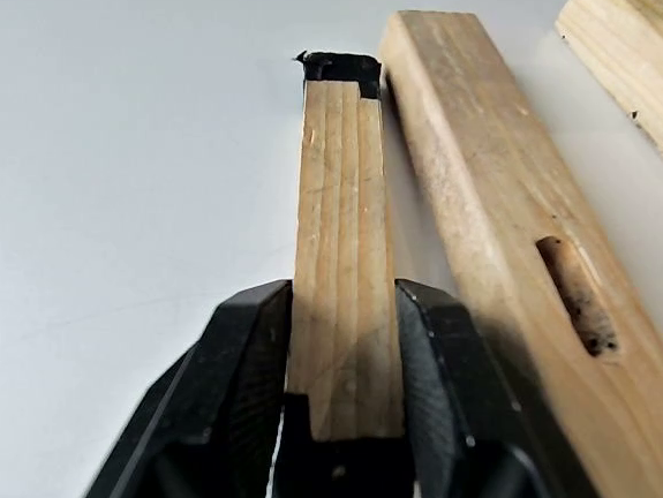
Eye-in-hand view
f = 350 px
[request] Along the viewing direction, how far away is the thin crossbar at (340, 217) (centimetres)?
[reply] 10.9 cm
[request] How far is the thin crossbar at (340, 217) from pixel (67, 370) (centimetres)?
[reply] 8.9 cm
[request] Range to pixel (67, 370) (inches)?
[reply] 3.9 in
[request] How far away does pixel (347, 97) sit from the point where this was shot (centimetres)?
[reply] 13.9 cm
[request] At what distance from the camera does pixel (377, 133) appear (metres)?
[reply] 0.129 m
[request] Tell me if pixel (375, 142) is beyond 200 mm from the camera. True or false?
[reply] false
